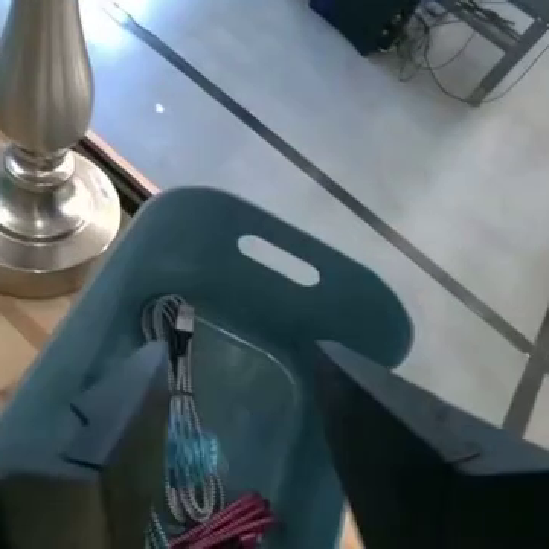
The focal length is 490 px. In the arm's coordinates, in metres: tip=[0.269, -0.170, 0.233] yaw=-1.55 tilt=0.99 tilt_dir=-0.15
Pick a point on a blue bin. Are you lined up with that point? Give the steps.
Blue bin: at (264, 314)
Going straight down, the gripper lands at: (122, 522)
Error right in the picture ≈ 0.092 m
Error up in the picture ≈ 0.142 m
Picture right, in the arm's axes = (cos(yaw), sin(yaw)) = (cos(-1.55), sin(-1.55)) = (0.021, -1.000)
Picture up, in the arm's axes = (-sin(yaw), cos(yaw)) = (1.000, 0.021)
Move = error right × picture right + error up × picture up = 0.092 × (0.021, -1.000) + 0.142 × (1.000, 0.021) = (0.144, -0.089) m
Goal = tip + move = (0.269, -0.170) + (0.144, -0.089) = (0.413, -0.259) m
Distance to move = √(0.144² + (-0.089)²) = 0.169 m
Lined up (within 0.02 m)? 0.169 ≥ 0.02, so no
